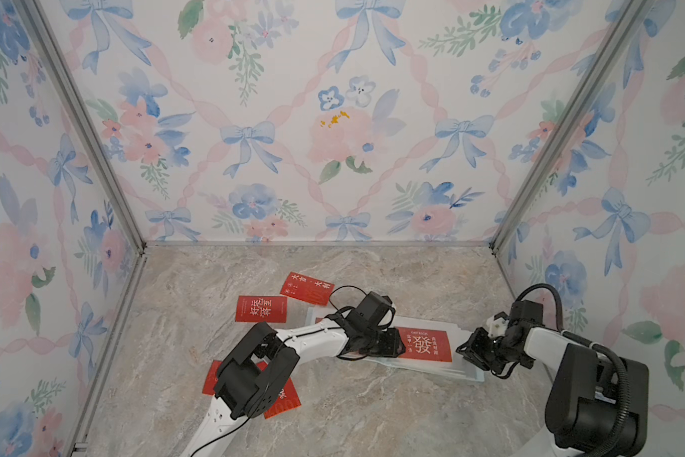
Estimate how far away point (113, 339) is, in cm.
105.0
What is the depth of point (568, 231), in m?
0.94
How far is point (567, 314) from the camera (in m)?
0.95
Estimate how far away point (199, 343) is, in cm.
100.8
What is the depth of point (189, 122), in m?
0.95
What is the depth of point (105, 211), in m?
1.07
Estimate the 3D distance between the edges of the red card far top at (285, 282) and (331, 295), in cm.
14.2
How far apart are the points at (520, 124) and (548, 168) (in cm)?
15.4
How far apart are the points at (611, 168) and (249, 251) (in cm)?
95.0
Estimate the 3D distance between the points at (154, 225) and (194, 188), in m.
0.21
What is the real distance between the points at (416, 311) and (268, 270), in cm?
45.6
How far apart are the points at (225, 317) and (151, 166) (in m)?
0.47
